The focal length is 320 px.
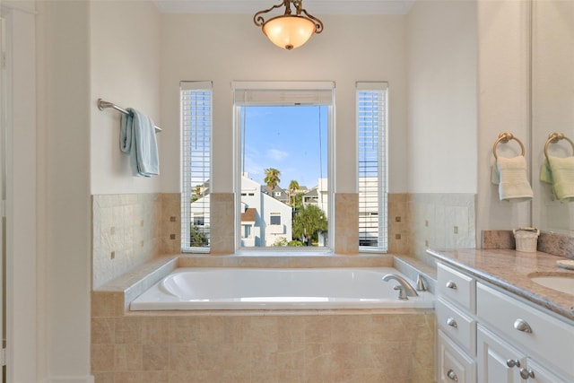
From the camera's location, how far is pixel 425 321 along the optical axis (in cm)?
185

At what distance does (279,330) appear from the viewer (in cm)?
183

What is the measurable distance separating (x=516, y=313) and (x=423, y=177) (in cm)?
154

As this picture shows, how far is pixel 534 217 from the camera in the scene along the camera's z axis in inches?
72.4

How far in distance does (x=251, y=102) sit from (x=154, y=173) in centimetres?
109

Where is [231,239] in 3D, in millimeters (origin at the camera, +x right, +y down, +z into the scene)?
(-496, 436, 2891)

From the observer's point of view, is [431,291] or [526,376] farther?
[431,291]

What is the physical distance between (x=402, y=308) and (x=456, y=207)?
2.40 ft

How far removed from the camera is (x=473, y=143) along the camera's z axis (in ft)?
6.13

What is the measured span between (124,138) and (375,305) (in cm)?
196

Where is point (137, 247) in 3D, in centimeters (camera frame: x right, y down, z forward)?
(-113, 42, 243)

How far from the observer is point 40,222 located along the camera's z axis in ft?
6.04

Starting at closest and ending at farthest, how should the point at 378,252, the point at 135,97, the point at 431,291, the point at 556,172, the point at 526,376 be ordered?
the point at 526,376
the point at 556,172
the point at 431,291
the point at 135,97
the point at 378,252

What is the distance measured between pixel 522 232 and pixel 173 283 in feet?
7.45

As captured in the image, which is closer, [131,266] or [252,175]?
[131,266]

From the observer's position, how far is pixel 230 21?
2.85m

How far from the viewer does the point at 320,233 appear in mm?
3021

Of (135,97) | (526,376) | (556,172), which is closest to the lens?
(526,376)

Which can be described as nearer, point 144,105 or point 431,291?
point 431,291

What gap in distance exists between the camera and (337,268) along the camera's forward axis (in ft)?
8.98

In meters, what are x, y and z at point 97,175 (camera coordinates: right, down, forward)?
(-1.14, -0.10, 1.94)

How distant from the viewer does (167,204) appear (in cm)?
289

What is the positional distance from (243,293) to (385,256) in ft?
4.11
